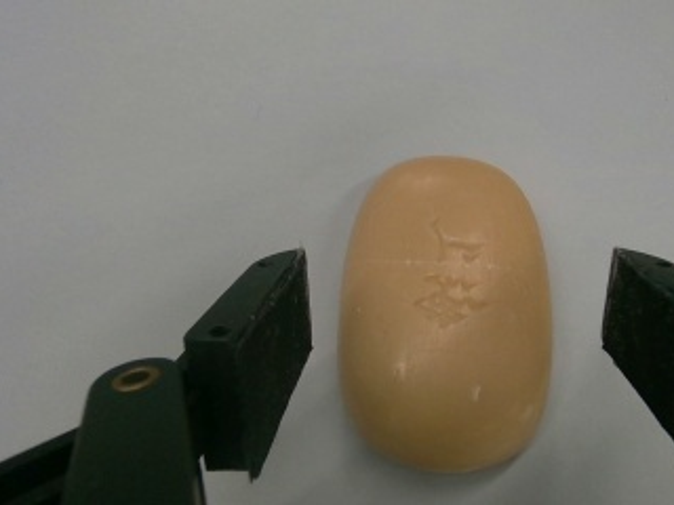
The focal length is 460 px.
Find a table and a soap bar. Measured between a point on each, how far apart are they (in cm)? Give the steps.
Table: pixel (121, 127), depth ≈ 17.2 cm
Soap bar: pixel (447, 314), depth ≈ 11.2 cm
Difference in the image plane ≈ 13.4 cm
Depth difference = 17.2 - 11.2 = 6.0 cm
Total distance = √(difference in the image plane² + depth difference²) = √(13.4² + 6.0²) = 14.7 cm
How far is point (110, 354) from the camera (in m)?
0.132
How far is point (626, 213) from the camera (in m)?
0.156
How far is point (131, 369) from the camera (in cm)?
6.7
